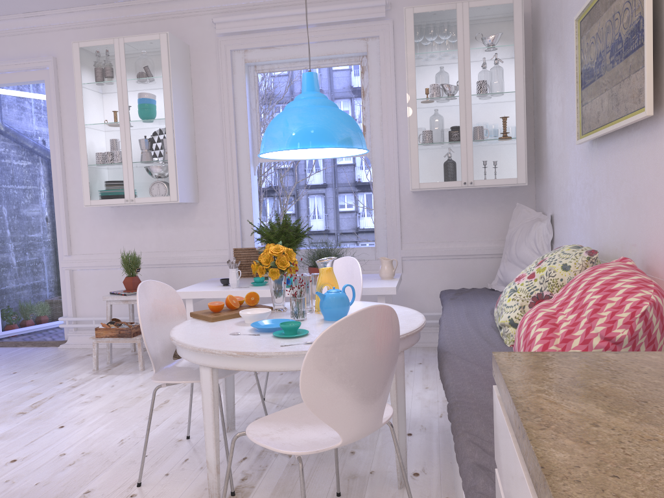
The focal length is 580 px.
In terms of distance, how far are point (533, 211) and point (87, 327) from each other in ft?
12.8

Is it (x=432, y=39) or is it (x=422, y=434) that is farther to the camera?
(x=432, y=39)

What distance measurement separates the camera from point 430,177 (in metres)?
4.17

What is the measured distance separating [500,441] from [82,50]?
181 inches

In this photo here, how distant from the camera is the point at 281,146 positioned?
106 inches

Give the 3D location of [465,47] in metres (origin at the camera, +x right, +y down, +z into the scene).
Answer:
(0.94, -1.42, 4.05)

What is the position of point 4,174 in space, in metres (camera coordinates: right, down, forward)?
(-3.21, -0.73, 5.64)

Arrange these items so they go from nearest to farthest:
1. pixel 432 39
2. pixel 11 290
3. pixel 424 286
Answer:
pixel 432 39 → pixel 424 286 → pixel 11 290

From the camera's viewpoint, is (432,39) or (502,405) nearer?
(502,405)

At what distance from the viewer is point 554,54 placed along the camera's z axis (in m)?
3.64

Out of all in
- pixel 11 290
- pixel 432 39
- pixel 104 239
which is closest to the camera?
pixel 432 39

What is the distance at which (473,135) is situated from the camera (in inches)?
161

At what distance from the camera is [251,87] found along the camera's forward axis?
16.0 feet

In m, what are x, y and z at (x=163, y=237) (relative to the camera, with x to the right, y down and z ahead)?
(-1.46, -0.10, 4.97)

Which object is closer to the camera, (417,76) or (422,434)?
(422,434)

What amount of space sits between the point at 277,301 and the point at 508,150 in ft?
7.10

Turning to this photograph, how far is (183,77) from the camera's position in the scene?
4.67 meters

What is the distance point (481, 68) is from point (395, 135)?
2.73 ft

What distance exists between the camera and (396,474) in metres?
2.43

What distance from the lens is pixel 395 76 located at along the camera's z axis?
4.54 m

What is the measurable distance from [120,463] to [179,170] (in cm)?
249

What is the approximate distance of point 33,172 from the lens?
5870 millimetres

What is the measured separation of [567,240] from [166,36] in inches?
128
